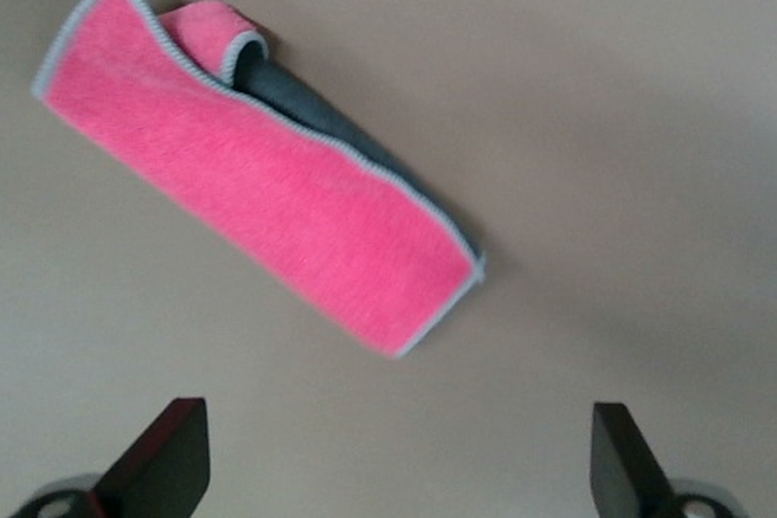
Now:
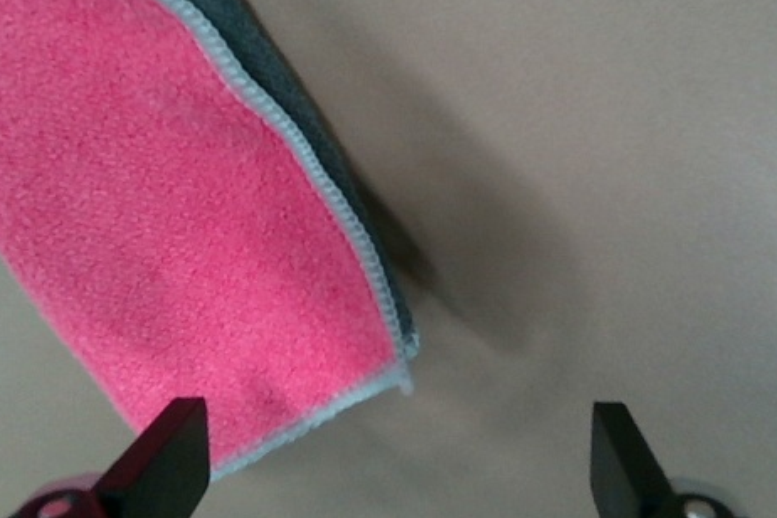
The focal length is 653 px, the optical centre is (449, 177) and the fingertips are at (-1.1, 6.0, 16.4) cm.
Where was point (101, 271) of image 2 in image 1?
[325, 268]
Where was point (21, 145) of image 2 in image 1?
[272, 221]
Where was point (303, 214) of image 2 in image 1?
[411, 215]
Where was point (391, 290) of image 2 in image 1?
[462, 237]
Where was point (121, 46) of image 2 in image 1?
[305, 162]
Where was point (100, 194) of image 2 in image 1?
[314, 232]
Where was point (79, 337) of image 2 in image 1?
[323, 302]
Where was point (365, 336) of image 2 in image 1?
[458, 260]
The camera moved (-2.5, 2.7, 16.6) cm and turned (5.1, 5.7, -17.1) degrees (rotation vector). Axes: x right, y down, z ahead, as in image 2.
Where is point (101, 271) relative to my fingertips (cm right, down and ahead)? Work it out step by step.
Same point in image 1: (325, 268)
Lens distortion: small
Without the rotation = (325, 268) rotated by (-5.1, -5.7, 17.1) degrees = (224, 278)
Parallax in x = 224 - 101 = 123 px
Pixels from centre = 224 - 449 = -225 px
Depth = (focal length * move right - pixels from centre * move ahead) / parallax = (653 * (-2.5) - (-225) * 16.6) / 123 = (-1632.5 - (-3735)) / 123 = 2102.5 / 123 = 17.1 cm
Right of the camera = (x - centre x) * depth / focal length = (101 - 449) * 17.1 / 653 = -9.1 cm
Down from the camera = (y - centre y) * depth / focal length = (271 - 177) * 17.1 / 653 = 2.5 cm
From the fingertips = (right, down, depth) - fingertips = (-9.1, 2.5, 17.1) - (-1.1, 6.0, 16.4) = (-8.0, -3.5, 0.7) cm
Is that point where the fingertips would close? no
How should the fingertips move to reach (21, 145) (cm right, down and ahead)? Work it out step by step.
Same point in image 1: (272, 221)
Lens distortion: small
Without the rotation = (272, 221) rotated by (-5.1, -5.7, 17.1) degrees = (185, 215)
Parallax in x = 185 - 21 = 164 px
Pixels from centre = 185 - 449 = -264 px
Depth = (focal length * move right - pixels from centre * move ahead) / parallax = (653 * (-2.5) - (-264) * 16.6) / 164 = (-1632.5 - (-4382.4)) / 164 = 2749.9 / 164 = 16.8 cm
Right of the camera ≈ -11.2 cm
Down from the camera ≈ -0.8 cm
From the fingertips = (right, down, depth) - fingertips = (-11.2, -0.8, 16.8) - (-1.1, 6.0, 16.4) = (-10.1, -6.8, 0.4) cm
Is that point where the fingertips would close? no
